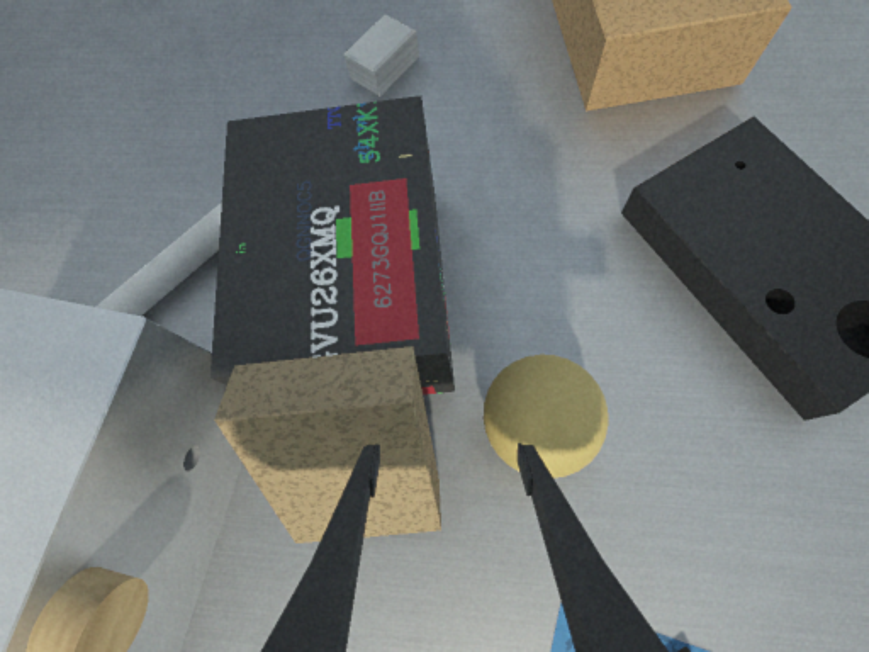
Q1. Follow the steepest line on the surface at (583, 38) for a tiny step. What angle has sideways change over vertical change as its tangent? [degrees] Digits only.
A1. 0

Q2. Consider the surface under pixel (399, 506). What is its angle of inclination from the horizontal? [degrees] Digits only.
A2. 60

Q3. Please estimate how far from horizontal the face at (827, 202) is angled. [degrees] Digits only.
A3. 0

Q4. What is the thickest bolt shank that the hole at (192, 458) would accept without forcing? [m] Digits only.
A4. 0.008

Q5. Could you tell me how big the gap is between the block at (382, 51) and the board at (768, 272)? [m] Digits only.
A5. 0.133

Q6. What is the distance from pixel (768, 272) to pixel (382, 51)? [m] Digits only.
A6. 0.197

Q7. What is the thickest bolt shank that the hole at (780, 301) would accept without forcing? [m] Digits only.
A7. 0.010

